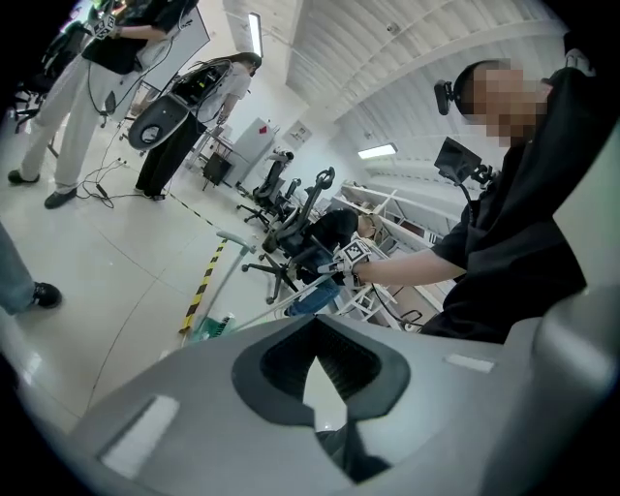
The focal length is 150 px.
Question: Point (261, 240) vs the dustpan at pixel (209, 327): is the first one nearer the camera? Write 1 for yes and 0 for no.
Answer: 0

Question: depth check: point (300, 124) vs point (270, 189), which is farther
Answer: Point (300, 124)

Question: When you look at this picture and think about how far things are from the camera, which would you say is nearer, point (299, 175) or point (269, 258)?
Answer: Point (269, 258)

Question: Between point (299, 175) and the dustpan at pixel (209, 327), how far is it, in feet?
Answer: Approximately 11.8 feet

Question: Taking point (238, 293) as the reference, how far behind it is point (385, 236) in depth, in feet?
Answer: Approximately 5.0 feet

Question: What's the as-the-crow-flies distance from point (270, 189) to point (385, 236), in feet?
Answer: Approximately 7.2 feet

Question: Point (269, 258) and point (300, 124): distance, in feet?
Answer: Approximately 11.1 feet

